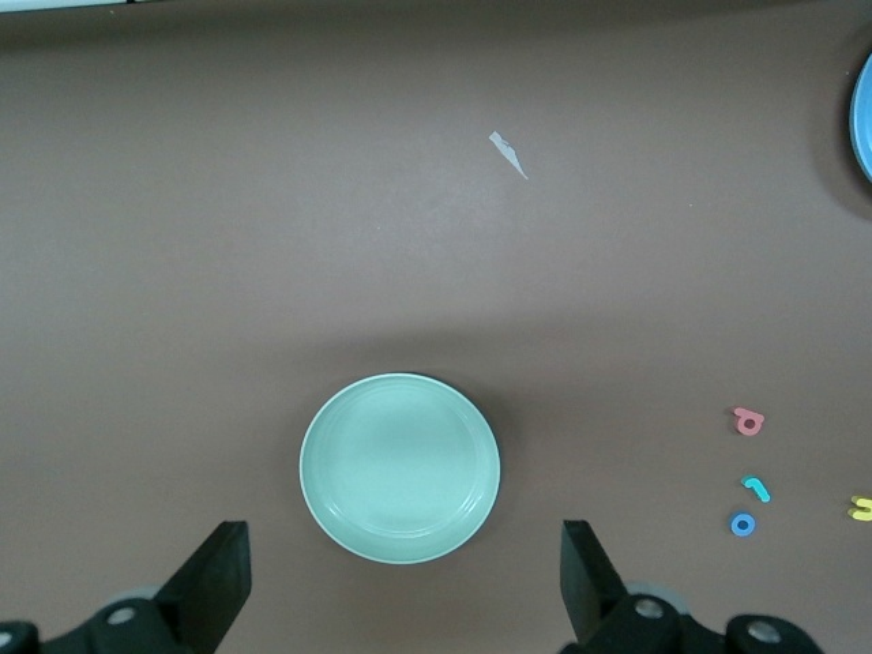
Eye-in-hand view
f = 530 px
Prompt: Looking at the picture, is the plate seen at (398, 455) down or up from the white scrap? Just say which.
Response: down

Prompt: In the photo, do the fingertips sit to the right or to the left of the white scrap?
Response: left

Prompt: Would advancing the gripper 40 inches along its pointing direction carry the fingertips beyond the point level with the plate seen at (398, 455)? True or false?
Response: true

Prompt: which way from the gripper is the plate seen at (398, 455) in the image, left or right?
Response: left

